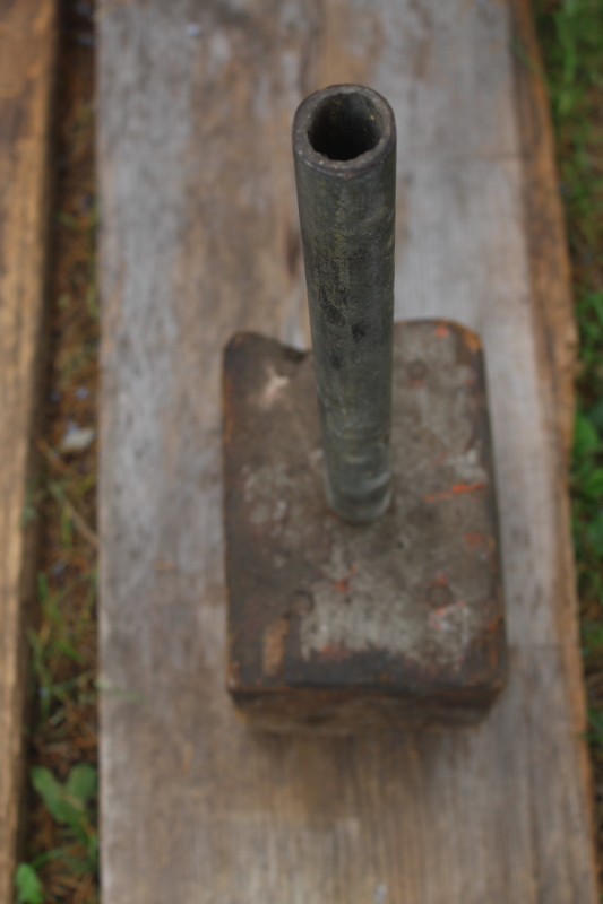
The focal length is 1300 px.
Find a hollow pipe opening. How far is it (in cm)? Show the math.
Pixel: (345, 127)
Endpoints: (309, 140), (380, 113)
Size in pixels = sqrt((380 - 309)**2 + (140 - 113)**2) = 76 px
Physical size ~ 2.0 cm
Distance from the camera = focal length * physical size / size in pixels = 1300 * 2.0 / 76 = 34.2 cm
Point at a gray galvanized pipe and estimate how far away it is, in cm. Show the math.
Pixel: (351, 285)
Endpoints: (341, 85), (358, 519)
Size in pixels = sqrt((358 - 341)**2 + (519 - 85)**2) = 434 px
Physical size ~ 11.5 cm
Distance from the camera = focal length * physical size / size in pixels = 1300 * 11.5 / 434 = 34.4 cm
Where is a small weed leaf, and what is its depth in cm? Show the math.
Pixel: (69, 800)
Endpoints: (43, 766), (95, 853)
Size in pixels = sqrt((95 - 43)**2 + (853 - 766)**2) = 101 px
Physical size ~ 4.3 cm
Distance from the camera = focal length * physical size / size in pixels = 1300 * 4.3 / 101 = 55.3 cm
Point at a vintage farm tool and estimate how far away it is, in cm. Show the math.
Pixel: (360, 474)
Endpoints: (346, 85), (364, 727)
Size in pixels = sqrt((364 - 346)**2 + (727 - 85)**2) = 642 px
Physical size ~ 23.4 cm
Distance from the camera = focal length * physical size / size in pixels = 1300 * 23.4 / 642 = 47.4 cm
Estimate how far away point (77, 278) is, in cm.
63.4
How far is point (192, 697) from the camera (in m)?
0.528
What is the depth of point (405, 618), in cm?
47.0
